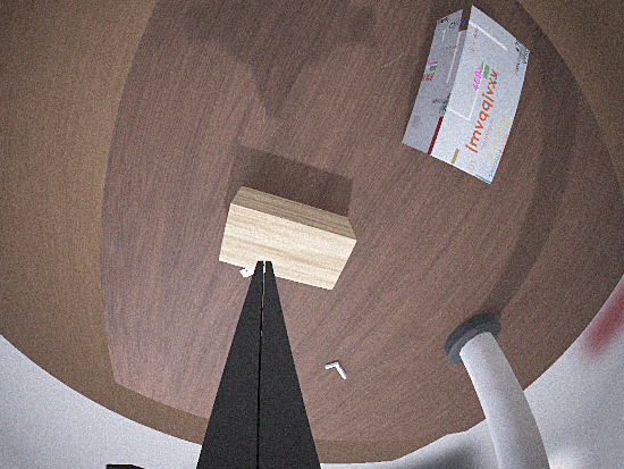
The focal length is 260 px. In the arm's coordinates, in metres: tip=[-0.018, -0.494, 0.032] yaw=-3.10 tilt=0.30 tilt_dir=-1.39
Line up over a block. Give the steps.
Block: pixel (286, 237)
Where the gripper would land: (270, 227)
Gap right in the picture ≈ 0.011 m
Gap up in the picture ≈ -0.007 m
Picture right, in the arm's axes = (cos(yaw), sin(yaw)) = (cos(-3.10), sin(-3.10)) = (-0.999, -0.042)
Picture up, in the arm's axes = (-sin(yaw), cos(yaw)) = (0.042, -0.999)
Move = gap right × picture right + gap up × picture up = 0.011 × (-0.999, -0.042) + (-0.007) × (0.042, -0.999) = (-0.011, 0.007) m
Target = tip + move = (-0.018, -0.494) + (-0.011, 0.007) = (-0.029, -0.487) m
Length of the move = √((-0.011)² + 0.007²) = 0.013 m
Already lined up (within 0.02 m)? 0.013 < 0.02, so yes
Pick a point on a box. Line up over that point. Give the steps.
Box: pixel (469, 93)
Where the gripper would land: (270, 227)
Gap right in the picture ≈ 0.121 m
Gap up in the picture ≈ 0.099 m
Picture right, in the arm's axes = (cos(yaw), sin(yaw)) = (cos(-3.10), sin(-3.10)) = (-0.999, -0.042)
Picture up, in the arm's axes = (-sin(yaw), cos(yaw)) = (0.042, -0.999)
Move = gap right × picture right + gap up × picture up = 0.121 × (-0.999, -0.042) + 0.099 × (0.042, -0.999) = (-0.117, -0.104) m
Target = tip + move = (-0.018, -0.494) + (-0.117, -0.104) = (-0.135, -0.598) m
Length of the move = √((-0.117)² + (-0.104)²) = 0.157 m
Already lined up (within 0.02 m)? 0.157 ≥ 0.02, so no
